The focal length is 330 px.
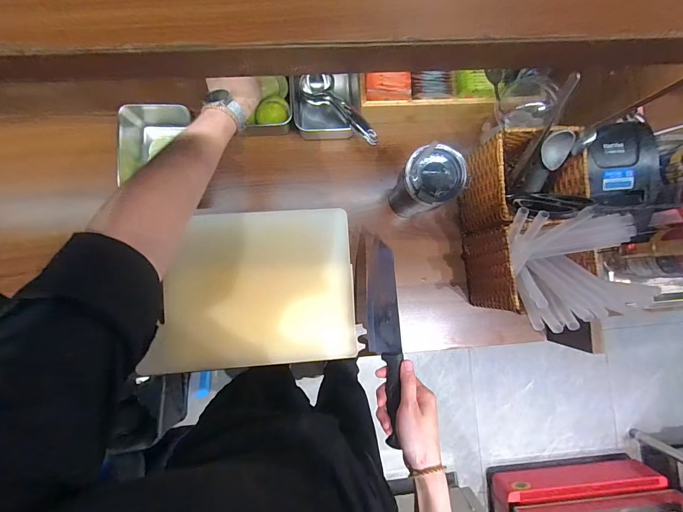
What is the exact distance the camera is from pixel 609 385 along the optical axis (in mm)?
1346

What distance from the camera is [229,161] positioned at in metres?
0.563

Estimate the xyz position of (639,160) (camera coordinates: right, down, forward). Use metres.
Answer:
(0.459, -0.147, 0.516)

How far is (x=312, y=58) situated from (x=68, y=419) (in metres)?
0.895

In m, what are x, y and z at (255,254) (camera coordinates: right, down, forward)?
(-0.140, -0.002, 0.548)

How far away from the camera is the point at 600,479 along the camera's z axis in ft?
4.211

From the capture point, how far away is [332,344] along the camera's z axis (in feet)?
1.788

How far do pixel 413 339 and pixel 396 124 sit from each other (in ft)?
1.195

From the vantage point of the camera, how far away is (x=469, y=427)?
4.326 feet

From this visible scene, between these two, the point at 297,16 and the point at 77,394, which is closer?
the point at 77,394

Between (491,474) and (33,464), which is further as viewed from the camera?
(491,474)

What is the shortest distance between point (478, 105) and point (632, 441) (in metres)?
1.600

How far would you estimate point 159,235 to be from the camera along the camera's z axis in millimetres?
287

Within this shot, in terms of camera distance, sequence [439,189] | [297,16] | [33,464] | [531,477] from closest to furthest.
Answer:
[33,464]
[439,189]
[297,16]
[531,477]

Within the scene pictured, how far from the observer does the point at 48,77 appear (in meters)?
0.571

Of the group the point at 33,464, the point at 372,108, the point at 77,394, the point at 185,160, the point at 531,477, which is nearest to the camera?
the point at 33,464

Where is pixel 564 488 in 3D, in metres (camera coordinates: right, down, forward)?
(0.859, 0.898, 1.289)

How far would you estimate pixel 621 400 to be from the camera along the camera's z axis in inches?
53.38

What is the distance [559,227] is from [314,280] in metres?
0.358

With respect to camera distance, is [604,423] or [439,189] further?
[604,423]

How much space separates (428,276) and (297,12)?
3.074ft

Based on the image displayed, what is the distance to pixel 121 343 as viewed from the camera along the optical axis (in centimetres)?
22.5

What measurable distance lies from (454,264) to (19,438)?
545 mm
